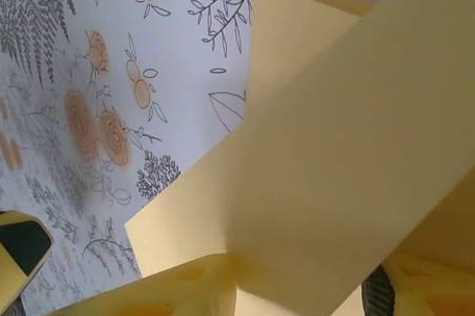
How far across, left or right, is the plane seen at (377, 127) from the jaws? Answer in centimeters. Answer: 1.3 centimeters right
